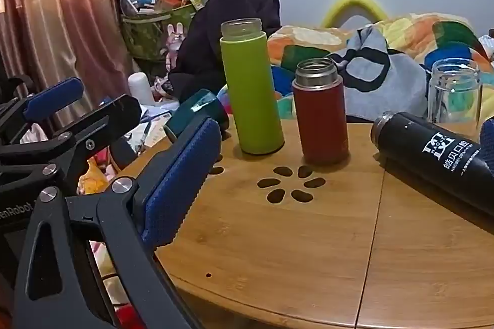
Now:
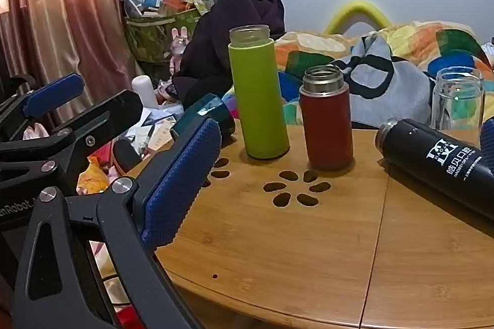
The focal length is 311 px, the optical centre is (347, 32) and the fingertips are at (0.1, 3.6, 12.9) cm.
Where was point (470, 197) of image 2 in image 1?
[468, 193]
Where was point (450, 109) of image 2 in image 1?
[446, 102]
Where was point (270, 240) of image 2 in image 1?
[265, 238]
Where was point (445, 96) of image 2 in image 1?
[442, 89]
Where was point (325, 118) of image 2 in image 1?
[319, 112]
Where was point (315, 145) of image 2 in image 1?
[310, 139]
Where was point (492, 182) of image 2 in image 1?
[490, 178]
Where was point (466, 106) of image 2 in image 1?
[463, 98]
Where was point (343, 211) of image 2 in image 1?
[339, 207]
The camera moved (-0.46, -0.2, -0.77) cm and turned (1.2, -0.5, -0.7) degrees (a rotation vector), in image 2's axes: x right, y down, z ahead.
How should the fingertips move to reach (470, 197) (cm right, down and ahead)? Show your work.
Same point in image 1: (468, 193)
Lens distortion: too large to triangulate
Estimated depth: about 25.7 cm
Right of the camera: about 12.1 cm
Down from the camera: about 16.3 cm
From the fingertips = (right, down, depth) - fingertips = (12.1, 16.3, 25.7) - (0.1, 3.6, 12.9) = (12.0, 12.7, 12.8) cm
Is that point where the fingertips would close? no
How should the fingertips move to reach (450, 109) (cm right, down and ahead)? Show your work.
Same point in image 1: (446, 102)
Lens distortion: small
Without the rotation = (446, 102) rotated by (-1.2, 0.5, 0.7) degrees = (449, 110)
Shift in x = 449 - 450 = -1 px, too small to triangulate
Estimated depth: about 35.4 cm
Right of the camera: about 12.5 cm
Down from the camera: about 9.3 cm
From the fingertips = (right, down, depth) - fingertips = (12.5, 9.3, 35.4) - (0.1, 3.6, 12.9) = (12.4, 5.7, 22.5) cm
Is that point where the fingertips would close? no
